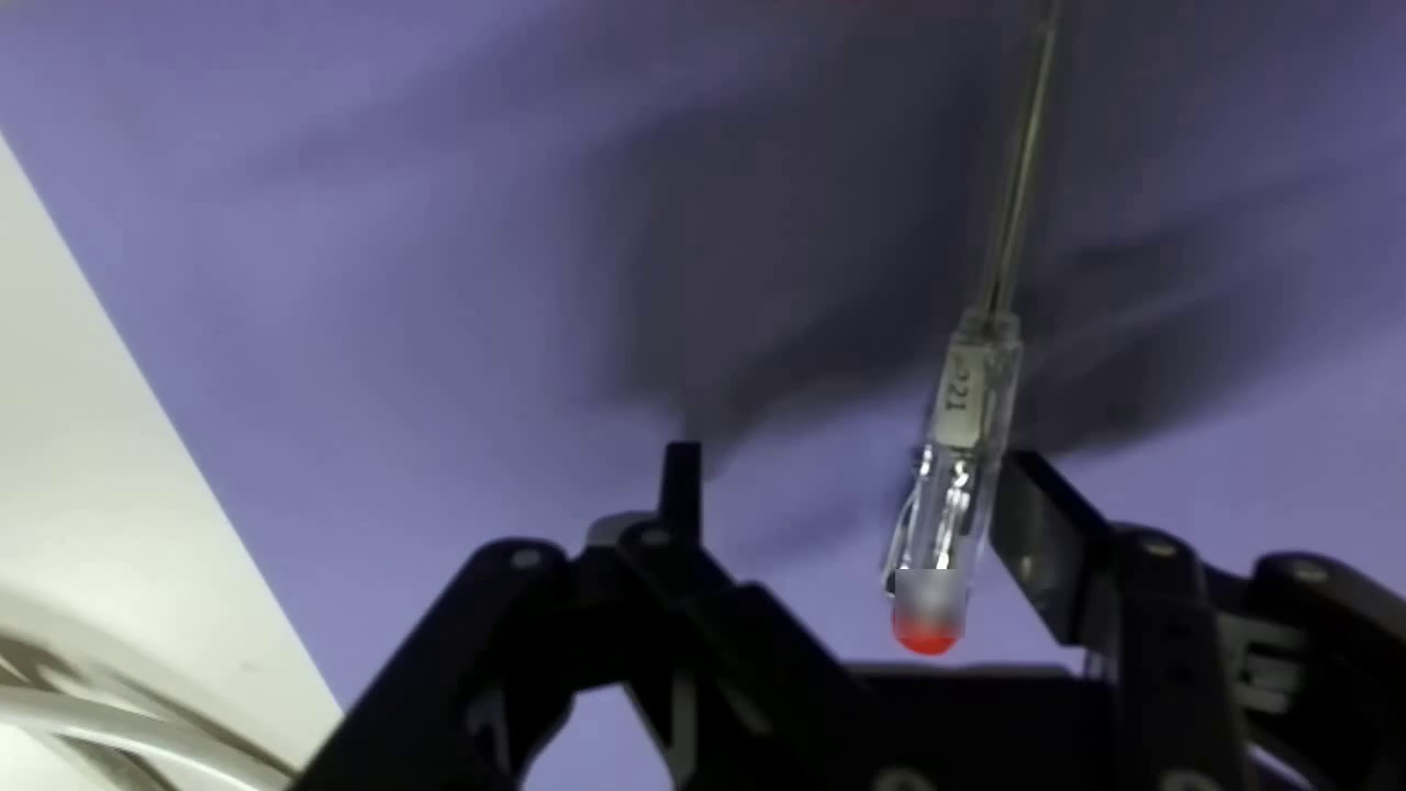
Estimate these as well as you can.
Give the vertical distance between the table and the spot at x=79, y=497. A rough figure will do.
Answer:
0 centimetres.
